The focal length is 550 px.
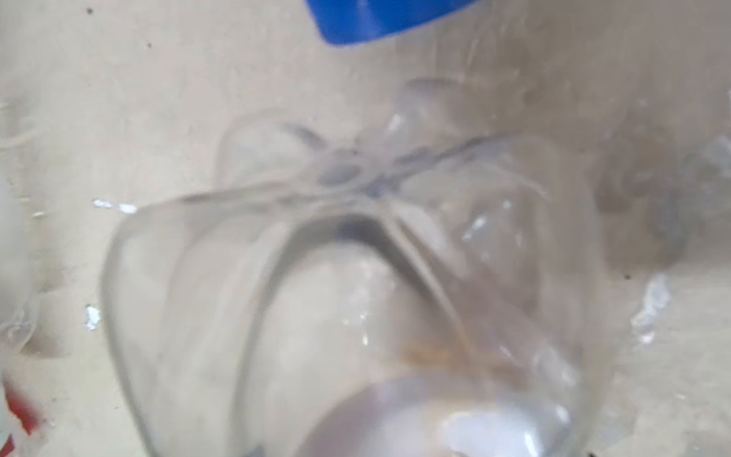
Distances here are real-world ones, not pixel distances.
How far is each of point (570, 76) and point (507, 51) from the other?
1.3 cm

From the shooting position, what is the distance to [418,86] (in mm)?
119

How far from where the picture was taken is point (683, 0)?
0.09 meters

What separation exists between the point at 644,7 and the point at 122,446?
23.2 centimetres

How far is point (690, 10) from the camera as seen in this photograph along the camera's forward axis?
0.09m

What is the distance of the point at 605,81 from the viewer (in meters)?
0.10

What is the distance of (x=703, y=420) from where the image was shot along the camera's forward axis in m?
0.13

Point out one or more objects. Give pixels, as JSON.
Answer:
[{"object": "clear bottle", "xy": [355, 362]}]

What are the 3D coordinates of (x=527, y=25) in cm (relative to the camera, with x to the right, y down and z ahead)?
(3.3, -3.8, 10.4)

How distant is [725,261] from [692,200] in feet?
0.05

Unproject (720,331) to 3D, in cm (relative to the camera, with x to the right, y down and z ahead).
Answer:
(8.1, 2.1, 11.9)

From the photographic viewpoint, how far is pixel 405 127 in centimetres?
12.4

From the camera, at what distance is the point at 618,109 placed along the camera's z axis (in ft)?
0.35

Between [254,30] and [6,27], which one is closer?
[254,30]

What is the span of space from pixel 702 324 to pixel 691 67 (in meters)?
0.06

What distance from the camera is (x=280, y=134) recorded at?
13.7 cm

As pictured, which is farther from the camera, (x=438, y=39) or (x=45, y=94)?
(x=45, y=94)

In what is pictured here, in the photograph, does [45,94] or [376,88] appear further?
[45,94]
